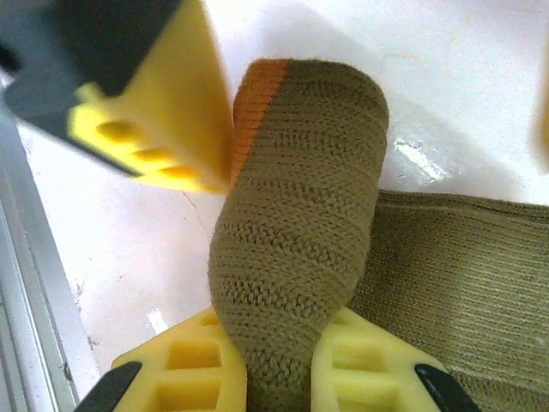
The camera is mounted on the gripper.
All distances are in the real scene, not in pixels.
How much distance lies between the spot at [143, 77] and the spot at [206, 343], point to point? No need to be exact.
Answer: approx. 56 mm
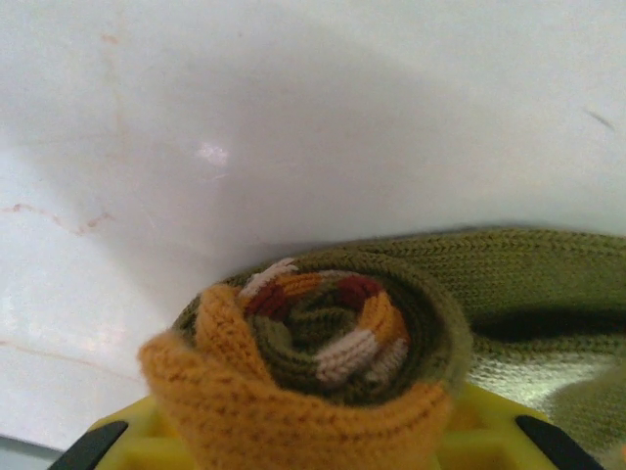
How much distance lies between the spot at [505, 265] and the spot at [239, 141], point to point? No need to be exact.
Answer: approx. 53 mm
